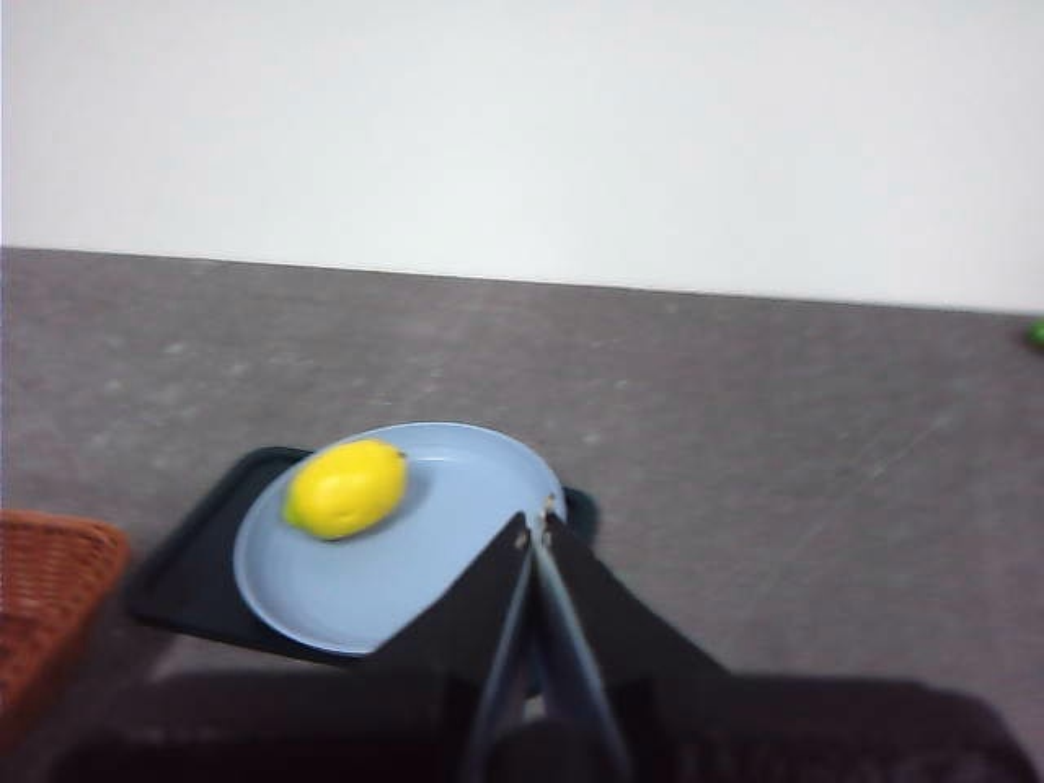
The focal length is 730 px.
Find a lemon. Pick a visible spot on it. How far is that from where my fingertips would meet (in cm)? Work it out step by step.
Where the fingertips would meet: pixel (534, 531), depth ≈ 13.4 cm
Lemon: pixel (349, 485), depth ≈ 45.3 cm
Ahead = object depth − fingertip depth = 45.3 − 13.4 = 31.9 cm
Right of the fingertips ≈ -11.4 cm
Down from the fingertips ≈ 3.3 cm
Distance = √(ahead² + right² + down²) = √(31.9² + (-11.4)² + 3.3²) = 34.0 cm
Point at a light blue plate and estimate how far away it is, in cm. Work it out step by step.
Pixel: (338, 596)
Edge pixels: (255, 612), (507, 437)
Apparent span = √((507 − 255)² + (612 − 437)²) = 307 px
Physical span ≈ 19.8 cm
Distance = focal length × physical span ÷ apparent span = 730 × 19.8 ÷ 307 = 47.1 cm
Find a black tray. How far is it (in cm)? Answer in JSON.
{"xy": [183, 591], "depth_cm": 45.0}
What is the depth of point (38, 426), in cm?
60.1
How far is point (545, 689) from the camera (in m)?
0.11
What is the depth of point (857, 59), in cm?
65.1
